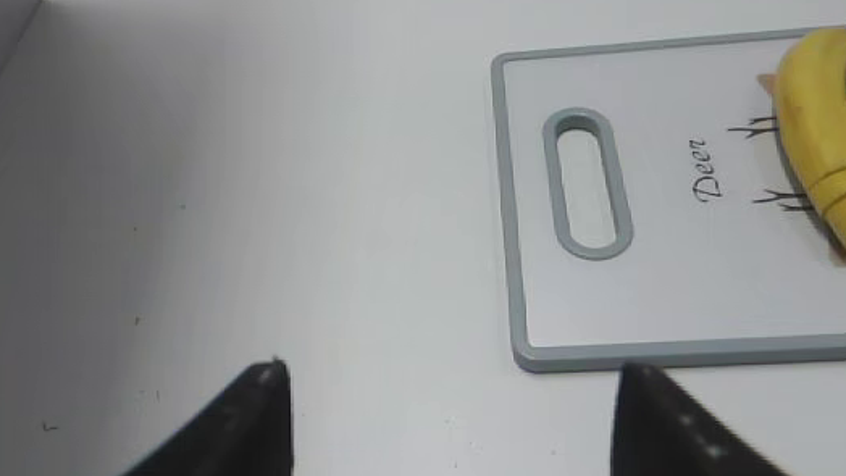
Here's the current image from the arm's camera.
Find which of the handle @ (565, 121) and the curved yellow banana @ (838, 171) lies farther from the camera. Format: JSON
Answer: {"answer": "handle"}
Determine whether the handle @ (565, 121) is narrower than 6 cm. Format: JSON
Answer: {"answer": true}
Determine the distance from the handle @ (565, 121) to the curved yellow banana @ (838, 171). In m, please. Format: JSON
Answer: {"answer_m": 0.149}
